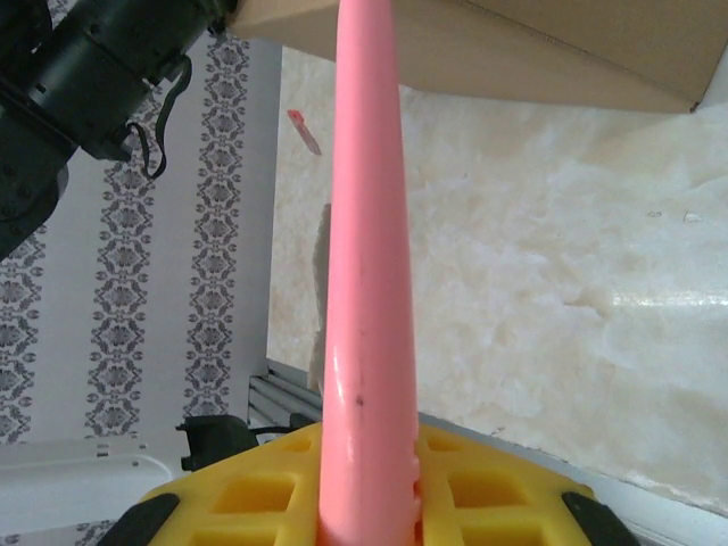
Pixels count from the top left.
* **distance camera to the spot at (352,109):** 8.0cm.
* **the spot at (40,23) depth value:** 23.8cm.
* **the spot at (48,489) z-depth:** 32.6cm.
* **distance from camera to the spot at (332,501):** 6.1cm.
